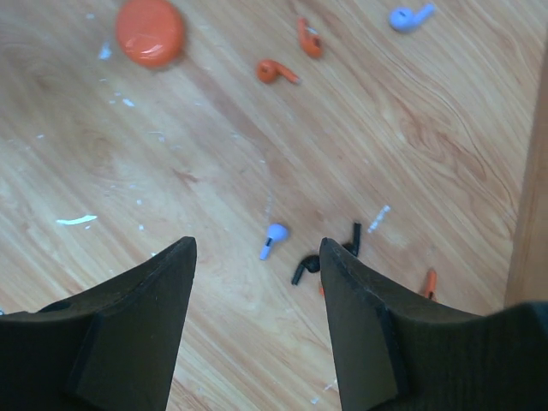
Relative to the camera, the orange disc at (150, 32) is deeper than the point at (143, 299) by 14.7 cm.
A straight line from the lilac earbud at (272, 241) to the orange disc at (150, 32) would be 17.7 cm long.
The range from the camera to the lilac earbud at (272, 241) is 26.4 cm.
The black earbud at (304, 268) sits 27.2 cm from the camera.
